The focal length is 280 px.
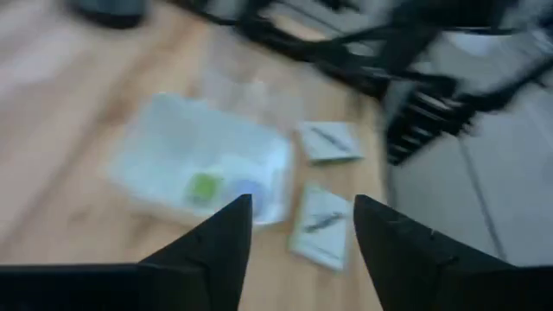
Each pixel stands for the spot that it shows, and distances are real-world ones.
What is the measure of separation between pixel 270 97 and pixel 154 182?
0.252 meters

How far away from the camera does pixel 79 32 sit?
1.373 ft

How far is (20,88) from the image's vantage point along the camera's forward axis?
345mm

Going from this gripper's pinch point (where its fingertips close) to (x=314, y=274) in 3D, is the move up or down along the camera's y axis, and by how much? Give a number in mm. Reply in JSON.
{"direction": "down", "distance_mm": 134}

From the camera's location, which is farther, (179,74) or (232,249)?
(179,74)

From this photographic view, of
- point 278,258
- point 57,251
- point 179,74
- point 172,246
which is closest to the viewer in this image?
point 172,246

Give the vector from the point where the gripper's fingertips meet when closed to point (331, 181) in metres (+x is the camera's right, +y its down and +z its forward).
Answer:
(0.075, 0.019, 0.347)

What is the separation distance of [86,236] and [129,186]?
0.220ft

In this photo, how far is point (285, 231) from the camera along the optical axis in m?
0.382

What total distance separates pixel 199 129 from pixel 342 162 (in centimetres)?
24.5

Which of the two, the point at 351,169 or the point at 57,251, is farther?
the point at 351,169

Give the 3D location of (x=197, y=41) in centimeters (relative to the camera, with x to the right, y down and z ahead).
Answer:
(-14.8, -21.3, 50.6)

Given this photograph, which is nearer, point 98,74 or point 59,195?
point 59,195

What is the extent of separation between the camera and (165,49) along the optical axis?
1.532 ft

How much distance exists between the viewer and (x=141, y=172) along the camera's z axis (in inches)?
13.67

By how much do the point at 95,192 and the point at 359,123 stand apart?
45.4cm

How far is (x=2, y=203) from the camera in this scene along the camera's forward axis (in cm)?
28.1

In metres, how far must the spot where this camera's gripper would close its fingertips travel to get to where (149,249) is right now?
0.267

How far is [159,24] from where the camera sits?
0.490m

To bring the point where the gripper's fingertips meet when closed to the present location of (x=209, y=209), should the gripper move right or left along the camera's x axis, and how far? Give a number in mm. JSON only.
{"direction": "left", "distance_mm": 99}

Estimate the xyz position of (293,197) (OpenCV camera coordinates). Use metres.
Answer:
(0.021, 0.058, 0.416)

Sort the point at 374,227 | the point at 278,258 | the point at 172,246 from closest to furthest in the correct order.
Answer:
the point at 172,246 < the point at 374,227 < the point at 278,258

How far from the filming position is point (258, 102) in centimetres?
48.6

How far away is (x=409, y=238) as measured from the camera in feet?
0.230

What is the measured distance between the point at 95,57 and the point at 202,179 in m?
0.247

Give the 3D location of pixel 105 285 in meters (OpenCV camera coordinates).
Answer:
(-0.022, 0.016, 0.034)

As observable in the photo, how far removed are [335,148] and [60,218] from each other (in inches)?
15.54
